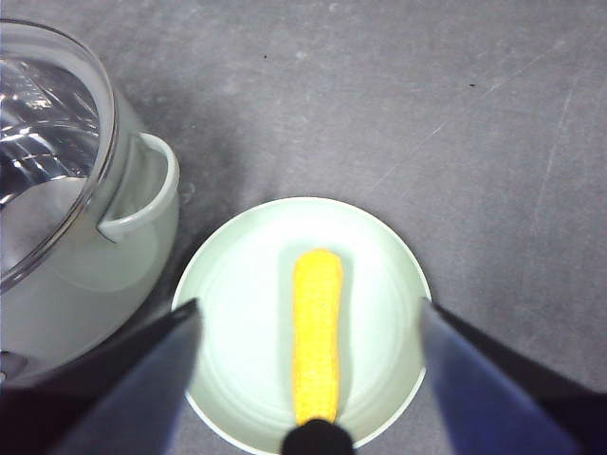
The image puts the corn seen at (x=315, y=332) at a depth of 306 millimetres.
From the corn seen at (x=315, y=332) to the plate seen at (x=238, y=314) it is 78 millimetres.
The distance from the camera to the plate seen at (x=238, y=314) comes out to 352 millimetres.
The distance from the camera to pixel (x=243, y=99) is 464 millimetres.
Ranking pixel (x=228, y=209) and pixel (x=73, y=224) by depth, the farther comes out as pixel (x=228, y=209).
